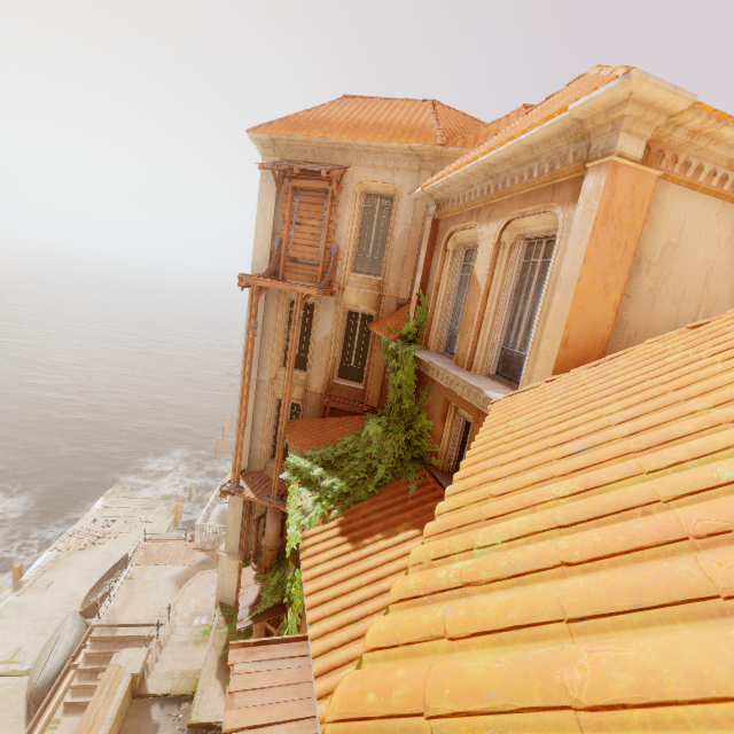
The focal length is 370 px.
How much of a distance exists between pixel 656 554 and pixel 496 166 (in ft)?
22.8

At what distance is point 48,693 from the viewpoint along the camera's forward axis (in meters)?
15.5

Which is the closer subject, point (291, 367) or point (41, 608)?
point (291, 367)

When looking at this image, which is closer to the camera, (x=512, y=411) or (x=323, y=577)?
(x=512, y=411)

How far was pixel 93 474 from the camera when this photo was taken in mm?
38688

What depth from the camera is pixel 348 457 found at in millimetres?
9805

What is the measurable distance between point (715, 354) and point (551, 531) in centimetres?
223

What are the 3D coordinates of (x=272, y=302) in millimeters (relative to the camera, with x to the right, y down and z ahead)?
(-3430, -2349, 13305)

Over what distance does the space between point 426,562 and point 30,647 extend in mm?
27299

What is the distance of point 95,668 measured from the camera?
15.3m

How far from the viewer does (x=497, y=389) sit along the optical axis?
6.18 m

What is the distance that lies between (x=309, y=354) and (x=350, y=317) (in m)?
2.05

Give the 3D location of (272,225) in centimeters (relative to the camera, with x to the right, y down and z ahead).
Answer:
(-328, -491, 1272)

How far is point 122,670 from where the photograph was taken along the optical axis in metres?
11.9

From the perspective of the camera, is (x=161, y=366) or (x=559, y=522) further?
(x=161, y=366)

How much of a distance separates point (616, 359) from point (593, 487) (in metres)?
3.01

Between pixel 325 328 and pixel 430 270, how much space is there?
4765 millimetres

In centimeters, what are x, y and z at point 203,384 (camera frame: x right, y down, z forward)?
(-3229, 351, 7250)

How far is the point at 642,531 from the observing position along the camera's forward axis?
48.0 inches

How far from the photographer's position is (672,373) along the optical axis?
8.65 feet

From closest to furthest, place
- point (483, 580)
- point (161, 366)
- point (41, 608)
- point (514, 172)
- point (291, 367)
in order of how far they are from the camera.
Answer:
point (483, 580)
point (514, 172)
point (291, 367)
point (41, 608)
point (161, 366)

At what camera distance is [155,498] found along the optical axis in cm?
3500

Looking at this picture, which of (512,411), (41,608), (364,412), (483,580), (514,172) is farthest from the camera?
(41,608)
